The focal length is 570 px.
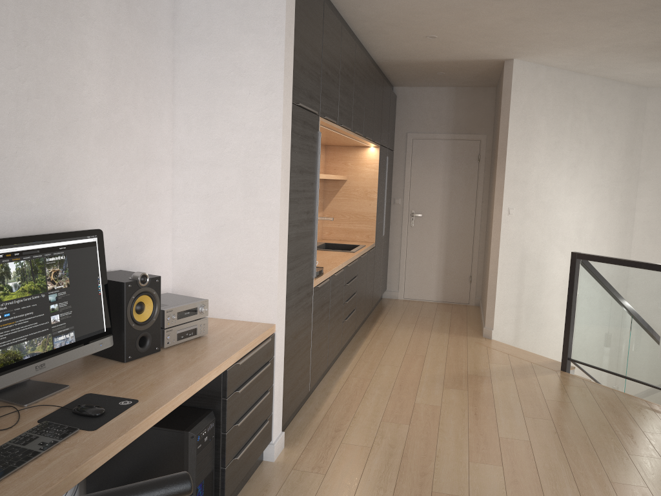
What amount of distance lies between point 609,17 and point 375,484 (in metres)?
3.44

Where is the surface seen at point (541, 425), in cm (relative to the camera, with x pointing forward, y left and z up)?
(367, -135, -114)

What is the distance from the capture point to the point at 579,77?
19.3 feet

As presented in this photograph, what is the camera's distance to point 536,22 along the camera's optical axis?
4.15m

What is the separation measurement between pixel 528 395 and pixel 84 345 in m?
3.22

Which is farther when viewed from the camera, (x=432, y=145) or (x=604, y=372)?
(x=432, y=145)

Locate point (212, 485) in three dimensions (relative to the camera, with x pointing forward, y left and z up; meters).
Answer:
(2.40, 0.49, -1.00)

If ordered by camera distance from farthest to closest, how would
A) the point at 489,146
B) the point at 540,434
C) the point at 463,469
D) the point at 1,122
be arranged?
the point at 489,146, the point at 540,434, the point at 463,469, the point at 1,122

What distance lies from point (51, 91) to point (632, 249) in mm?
6565

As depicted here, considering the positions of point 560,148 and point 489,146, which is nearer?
point 560,148

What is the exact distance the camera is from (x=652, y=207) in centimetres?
667

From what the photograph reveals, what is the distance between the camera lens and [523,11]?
3.92 meters

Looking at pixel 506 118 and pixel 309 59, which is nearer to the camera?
pixel 309 59

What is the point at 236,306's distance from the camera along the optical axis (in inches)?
119

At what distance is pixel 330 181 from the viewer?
20.5 feet

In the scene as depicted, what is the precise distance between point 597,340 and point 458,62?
290 centimetres

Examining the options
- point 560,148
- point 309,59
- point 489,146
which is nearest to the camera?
point 309,59

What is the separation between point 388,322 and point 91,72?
446 centimetres

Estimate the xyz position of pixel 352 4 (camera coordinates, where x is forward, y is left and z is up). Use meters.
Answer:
(3.90, -0.15, 1.66)

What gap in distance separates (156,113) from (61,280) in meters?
1.14

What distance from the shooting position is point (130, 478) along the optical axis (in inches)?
89.6

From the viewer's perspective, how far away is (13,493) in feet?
4.39

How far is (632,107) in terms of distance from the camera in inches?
253
